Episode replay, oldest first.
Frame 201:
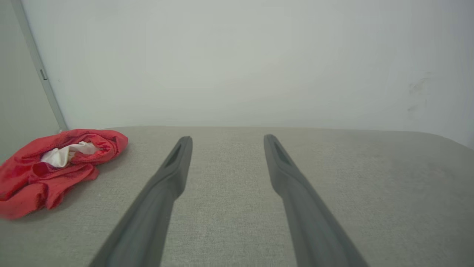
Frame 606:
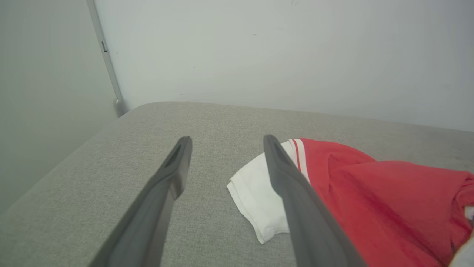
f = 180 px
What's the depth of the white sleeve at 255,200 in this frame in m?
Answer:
0.221
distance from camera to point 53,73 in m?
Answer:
0.482
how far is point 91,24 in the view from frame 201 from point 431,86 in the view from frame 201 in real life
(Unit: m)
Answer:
1.250
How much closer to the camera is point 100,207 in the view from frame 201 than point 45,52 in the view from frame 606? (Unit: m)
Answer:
0.210
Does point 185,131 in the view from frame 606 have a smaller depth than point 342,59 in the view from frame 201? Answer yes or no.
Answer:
yes
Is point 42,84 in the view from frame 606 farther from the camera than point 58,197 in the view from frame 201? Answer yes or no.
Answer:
yes
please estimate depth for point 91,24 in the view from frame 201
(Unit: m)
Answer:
0.546
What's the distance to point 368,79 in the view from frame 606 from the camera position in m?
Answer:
0.586
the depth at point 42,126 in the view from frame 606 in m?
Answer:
0.471
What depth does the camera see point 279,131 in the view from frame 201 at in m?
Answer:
0.479
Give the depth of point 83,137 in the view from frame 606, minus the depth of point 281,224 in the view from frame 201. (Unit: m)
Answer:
0.369
